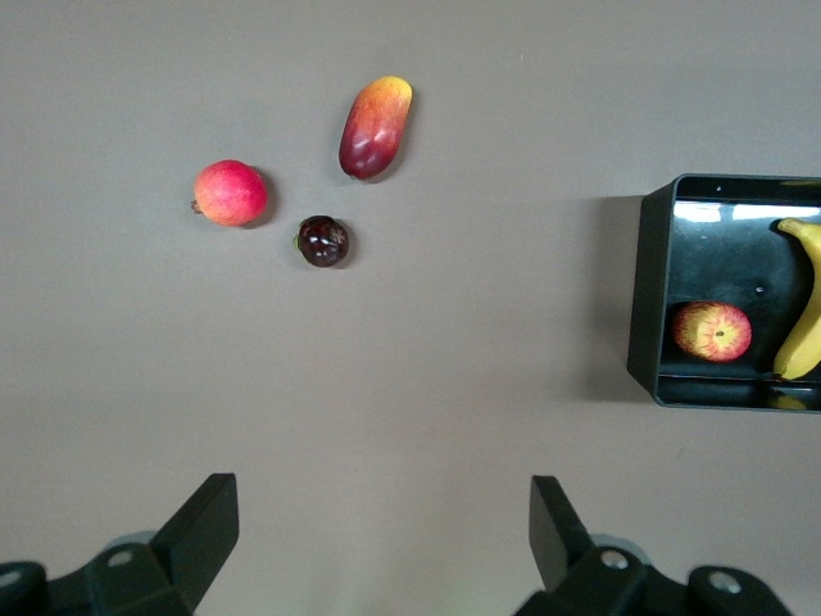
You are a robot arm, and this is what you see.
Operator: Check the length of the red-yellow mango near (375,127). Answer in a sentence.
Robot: I make the red-yellow mango near (375,127) about 11.6 centimeters.
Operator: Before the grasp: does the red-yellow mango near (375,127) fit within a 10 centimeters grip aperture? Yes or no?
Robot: yes
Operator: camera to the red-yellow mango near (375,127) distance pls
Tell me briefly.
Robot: Approximately 54.4 centimeters.
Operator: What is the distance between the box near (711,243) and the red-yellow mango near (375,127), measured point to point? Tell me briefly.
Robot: roughly 42.1 centimeters
